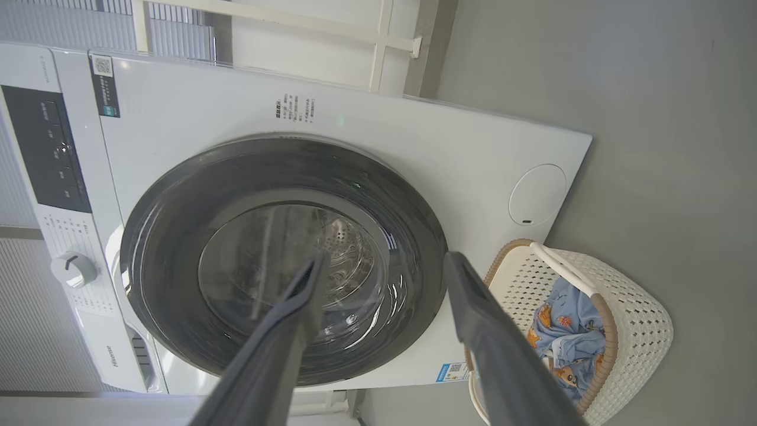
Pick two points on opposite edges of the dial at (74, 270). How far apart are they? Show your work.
Actual span: about 5.1 cm
Opposite edges: (65, 253), (83, 286)
Span in the image = sqrt((83 - 65)^2 + (286 - 253)^2) = 38 px
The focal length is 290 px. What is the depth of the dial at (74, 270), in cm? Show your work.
Distance = focal length * actual span / span in the image = 290 * 5.1 / 38 = 38.9 cm
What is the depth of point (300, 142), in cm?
31.6
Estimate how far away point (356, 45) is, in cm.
105.6
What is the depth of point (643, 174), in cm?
38.3
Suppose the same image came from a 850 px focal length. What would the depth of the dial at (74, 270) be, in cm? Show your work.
Distance = focal length * actual span / span in the image = 850 * 5.1 / 38 = 114.1 cm
